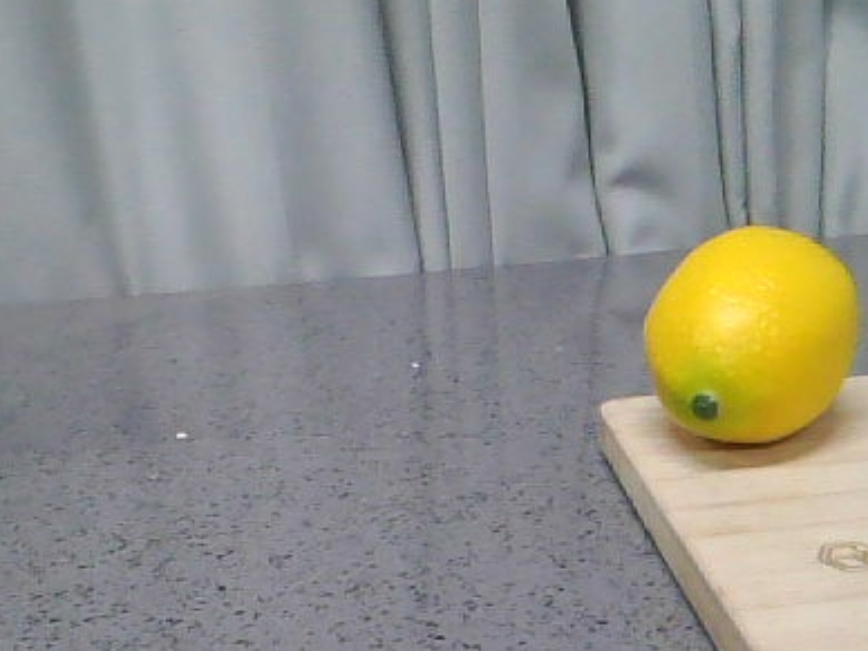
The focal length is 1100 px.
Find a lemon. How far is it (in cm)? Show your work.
Location: (755, 321)
Opposite edges: (752, 227), (752, 441)
Apparent size = 441 - 227 = 214 px
Actual size ≈ 7.0 cm
Depth = focal length * actual size / apparent size = 1100 * 7.0 / 214 = 36.0 cm
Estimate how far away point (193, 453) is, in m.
0.449
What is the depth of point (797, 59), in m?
0.693
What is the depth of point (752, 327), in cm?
33.2
